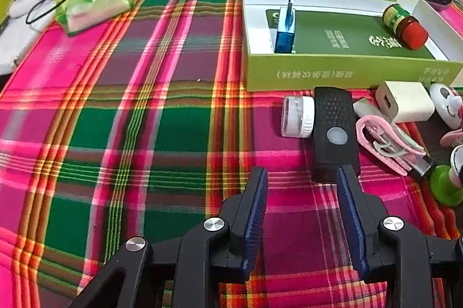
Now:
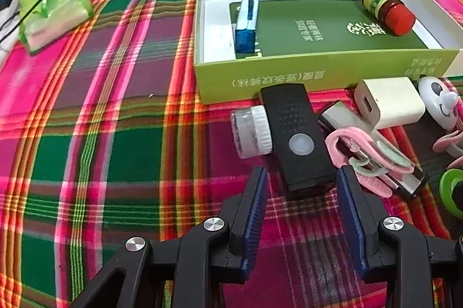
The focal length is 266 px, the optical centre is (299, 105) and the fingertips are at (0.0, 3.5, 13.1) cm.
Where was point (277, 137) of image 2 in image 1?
[318, 123]
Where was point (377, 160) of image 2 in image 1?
[396, 143]
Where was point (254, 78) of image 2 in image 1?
[295, 72]
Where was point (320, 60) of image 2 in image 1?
[350, 61]
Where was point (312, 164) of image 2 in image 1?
[342, 152]
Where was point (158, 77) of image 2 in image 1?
[204, 66]
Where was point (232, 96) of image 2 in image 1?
[275, 85]
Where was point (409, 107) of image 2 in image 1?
[422, 105]
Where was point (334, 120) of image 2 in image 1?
[360, 112]
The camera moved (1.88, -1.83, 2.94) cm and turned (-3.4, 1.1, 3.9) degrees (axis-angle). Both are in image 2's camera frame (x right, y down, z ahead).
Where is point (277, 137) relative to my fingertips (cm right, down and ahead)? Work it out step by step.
Same point in image 1: (318, 123)
Lens distortion: small
Corrected for the turn = (318, 123) rotated by (3.4, -1.1, -3.9) degrees = (313, 106)
Disparity in x = 313 - 277 = 36 px
Pixels from centre = 313 - 299 = 14 px
Depth = (focal length * move right - pixels from centre * move ahead) / disparity = (266 * 1.88 - 14 * 2.94) / 36 = (500.08 - 41.16) / 36 = 458.92 / 36 = 12.7 cm
Right of the camera = (x - centre x) * depth / focal length = (277 - 299) * 12.7 / 266 = -1.1 cm
Down from the camera = (y - centre y) * depth / focal length = (137 - 105) * 12.7 / 266 = 1.5 cm
From the fingertips = (right, down, depth) - fingertips = (-1.1, 1.5, 12.7) - (0.0, 3.5, 13.1) = (-1.1, -2.0, -0.4) cm
Between the fingers? no
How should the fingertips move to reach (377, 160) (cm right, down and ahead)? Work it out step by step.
Same point in image 1: (396, 143)
Lens distortion: small
Corrected for the turn = (396, 143) rotated by (3.4, -1.1, -3.9) degrees = (391, 120)
Disparity in y = 120 - 160 = -40 px
Pixels from centre = 120 - 105 = 15 px
Depth = (focal length * move down - pixels from centre * move ahead) / disparity = (266 * (-1.83) - 15 * 2.94) / (-40) = (-486.78 - 44.1) / (-40) = -530.88 / (-40) = 13.3 cm
Right of the camera: about 4.1 cm
Down from the camera: about 2.9 cm
From the fingertips = (right, down, depth) - fingertips = (4.1, 2.9, 13.3) - (0.0, 3.5, 13.1) = (4.1, -0.6, 0.2) cm
Between the fingers? maybe
